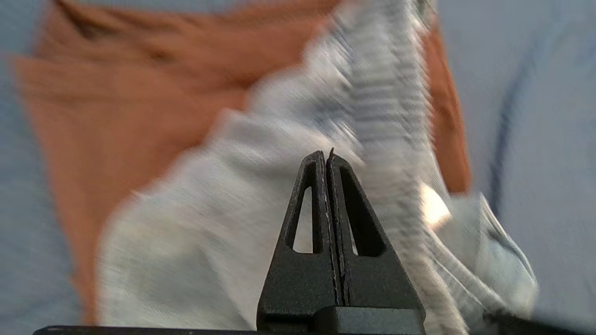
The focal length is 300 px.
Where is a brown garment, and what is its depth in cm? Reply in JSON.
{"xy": [133, 76], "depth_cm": 19.8}
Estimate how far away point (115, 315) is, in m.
0.167
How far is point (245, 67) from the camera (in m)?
0.220
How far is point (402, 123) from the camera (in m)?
0.146
